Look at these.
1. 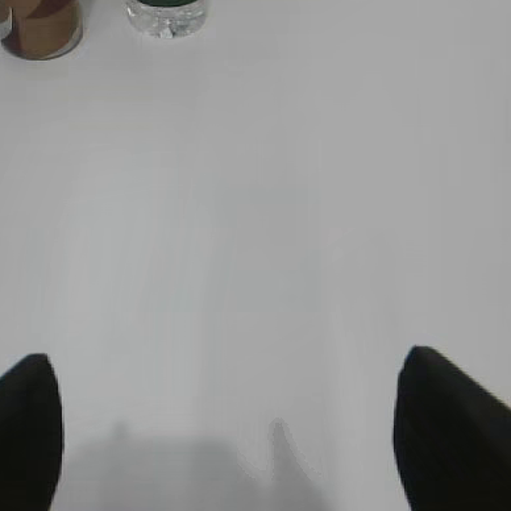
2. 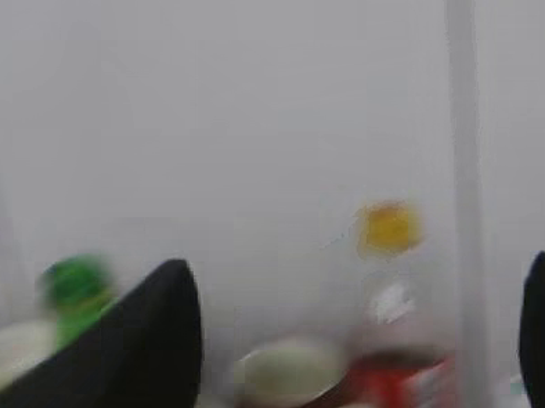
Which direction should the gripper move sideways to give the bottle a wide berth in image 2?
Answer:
left
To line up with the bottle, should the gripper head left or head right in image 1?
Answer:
left
